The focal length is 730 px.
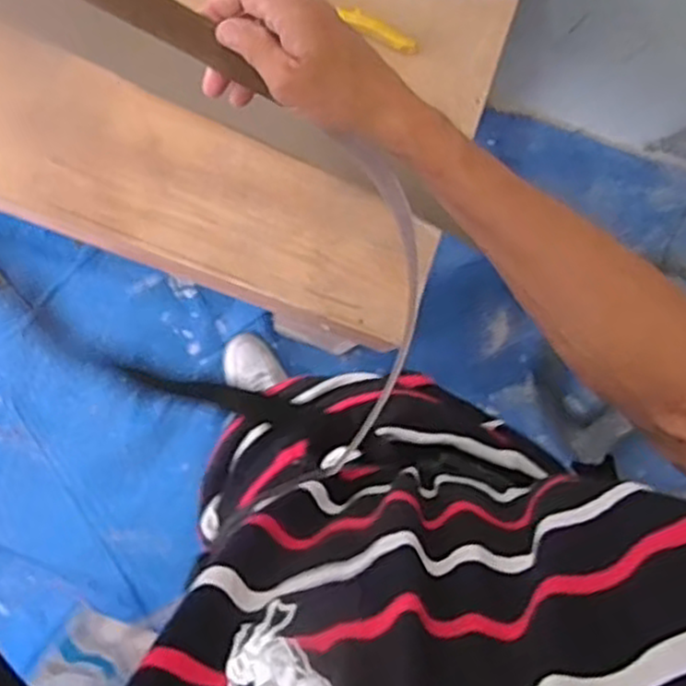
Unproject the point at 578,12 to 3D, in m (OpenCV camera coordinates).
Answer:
(0.396, -0.560, 1.218)

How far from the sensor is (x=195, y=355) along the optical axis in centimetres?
142.8

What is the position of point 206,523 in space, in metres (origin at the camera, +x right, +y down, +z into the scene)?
(-0.106, 0.134, 0.575)

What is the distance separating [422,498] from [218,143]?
0.54 metres

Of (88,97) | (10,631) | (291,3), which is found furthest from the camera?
(10,631)

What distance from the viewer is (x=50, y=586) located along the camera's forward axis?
1.35 m

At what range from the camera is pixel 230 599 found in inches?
13.01

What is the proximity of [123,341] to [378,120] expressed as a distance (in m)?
1.11

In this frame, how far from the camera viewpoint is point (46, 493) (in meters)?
1.36

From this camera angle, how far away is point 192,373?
142.8cm

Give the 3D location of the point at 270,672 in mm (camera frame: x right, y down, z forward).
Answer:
(-26, 111, 269)

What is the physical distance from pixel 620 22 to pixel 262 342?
83.7 centimetres

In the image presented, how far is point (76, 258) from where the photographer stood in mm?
1394

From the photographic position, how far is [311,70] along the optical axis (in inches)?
15.85

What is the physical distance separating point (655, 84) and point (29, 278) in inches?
48.42

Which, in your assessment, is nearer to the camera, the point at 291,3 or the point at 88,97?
the point at 291,3

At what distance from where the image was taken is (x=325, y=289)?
2.733 feet

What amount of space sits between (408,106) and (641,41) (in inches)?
40.07

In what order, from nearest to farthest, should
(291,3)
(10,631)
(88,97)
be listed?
1. (291,3)
2. (88,97)
3. (10,631)

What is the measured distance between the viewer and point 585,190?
5.038ft

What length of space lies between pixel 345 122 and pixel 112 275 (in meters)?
1.09

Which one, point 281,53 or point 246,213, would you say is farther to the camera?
point 246,213
